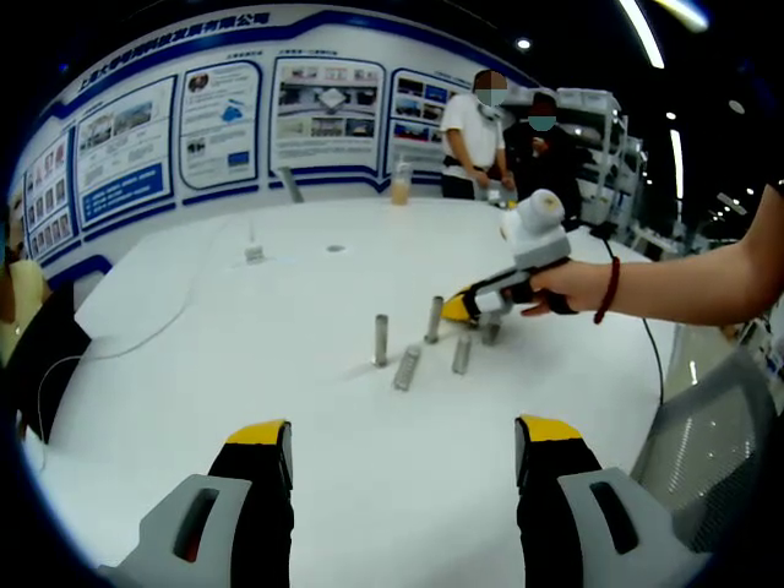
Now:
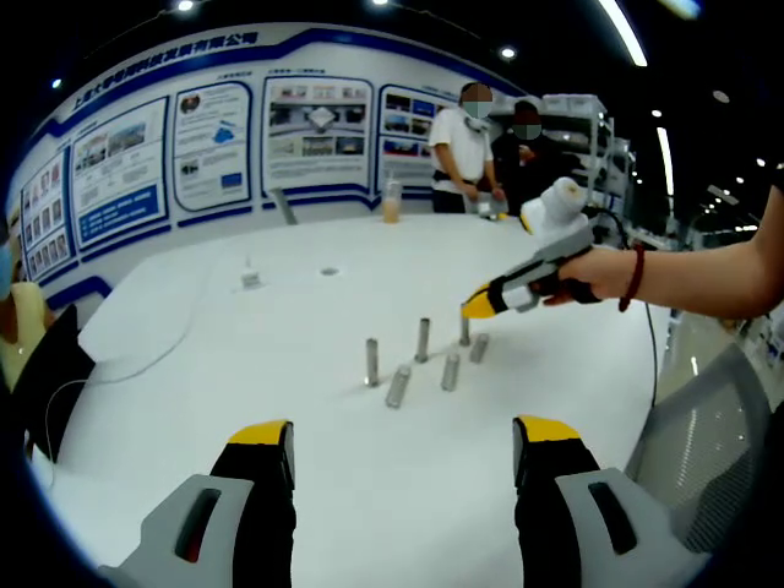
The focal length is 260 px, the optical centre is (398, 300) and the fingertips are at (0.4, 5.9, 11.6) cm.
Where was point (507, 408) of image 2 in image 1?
[518, 396]
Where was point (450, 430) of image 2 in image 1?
[459, 416]
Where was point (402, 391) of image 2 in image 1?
[411, 373]
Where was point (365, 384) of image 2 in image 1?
[372, 363]
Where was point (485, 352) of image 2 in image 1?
[498, 336]
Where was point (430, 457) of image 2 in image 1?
[438, 444]
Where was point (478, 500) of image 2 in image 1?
[479, 488]
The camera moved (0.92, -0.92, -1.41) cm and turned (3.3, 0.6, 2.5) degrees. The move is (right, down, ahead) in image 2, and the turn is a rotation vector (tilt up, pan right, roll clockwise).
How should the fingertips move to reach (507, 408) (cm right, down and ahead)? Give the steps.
Same point in image 1: (518, 396)
Lens distortion: too large to triangulate
Depth by eye ≈ 24.5 cm
Right of the camera ≈ 11.8 cm
Down from the camera ≈ 11.7 cm
From the fingertips = (right, down, depth) − fingertips = (11.8, 11.7, 24.5) − (0.4, 5.9, 11.6) = (11.4, 5.8, 12.9) cm
If I closed now, would that point be between the fingertips? no
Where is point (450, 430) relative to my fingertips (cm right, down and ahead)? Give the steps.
Same point in image 1: (459, 416)
Lens distortion: too large to triangulate
Depth by eye ≈ 22.4 cm
Right of the camera ≈ 5.0 cm
Down from the camera ≈ 12.5 cm
From the fingertips = (right, down, depth) − fingertips = (5.0, 12.5, 22.4) − (0.4, 5.9, 11.6) = (4.6, 6.6, 10.8) cm
If I closed now, would that point be between the fingertips? no
